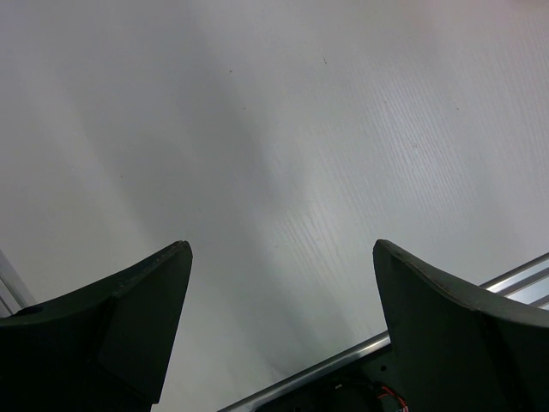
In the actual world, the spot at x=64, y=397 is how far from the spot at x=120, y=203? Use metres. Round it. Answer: 0.26m
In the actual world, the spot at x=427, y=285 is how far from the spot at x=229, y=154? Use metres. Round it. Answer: 0.24m
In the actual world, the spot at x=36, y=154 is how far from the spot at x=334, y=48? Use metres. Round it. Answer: 0.28m
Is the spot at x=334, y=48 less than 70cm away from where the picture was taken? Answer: yes
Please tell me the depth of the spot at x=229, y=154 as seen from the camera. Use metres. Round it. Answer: 0.31m
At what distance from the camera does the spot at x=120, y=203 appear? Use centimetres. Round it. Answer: 31cm
